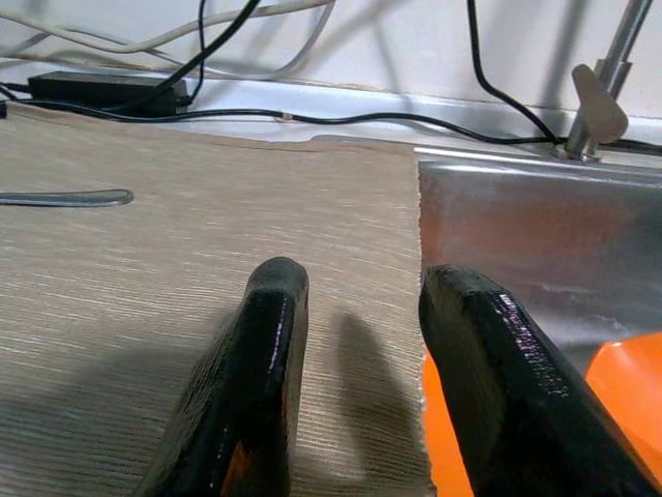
[request] does the camera sit more than 18 centimeters from the spot at <91, 333>
[reply] no
[request] How far back from the lens is the spot at <492, 235> (cm)?
[reply] 39.7 centimeters
[request] The spot at <564, 211> to the spot at <448, 92>, how far (cm)?
[reply] 17.4 centimeters
[request] What distance separates the spot at <16, 95> from the camera (cm)?
[reply] 41.0 centimeters
